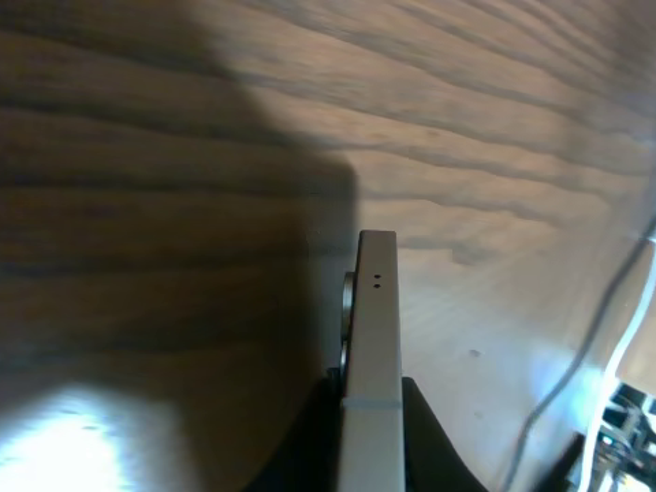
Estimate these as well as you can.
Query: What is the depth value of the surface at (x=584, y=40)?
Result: 0.172 m
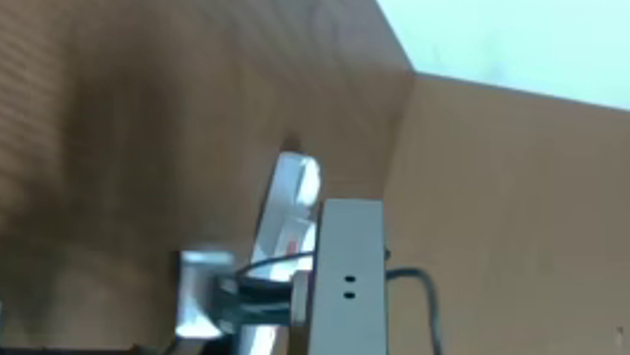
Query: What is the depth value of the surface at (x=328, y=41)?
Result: 0.767 m
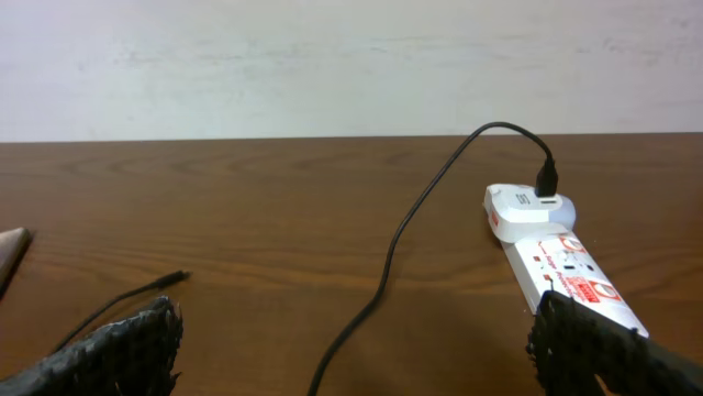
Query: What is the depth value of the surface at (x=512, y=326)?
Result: 0.278 m
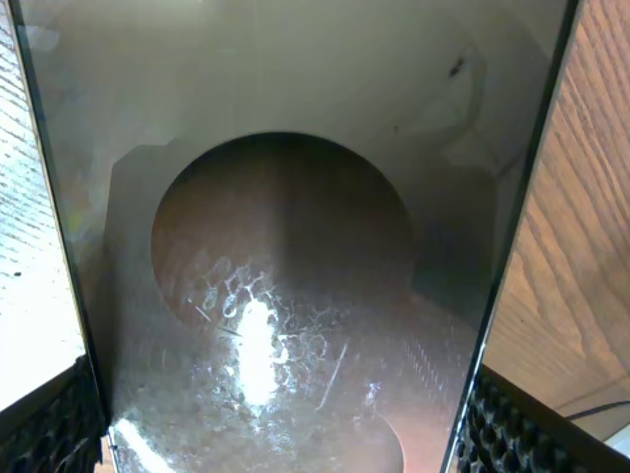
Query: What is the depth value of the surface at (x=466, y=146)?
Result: 0.068 m
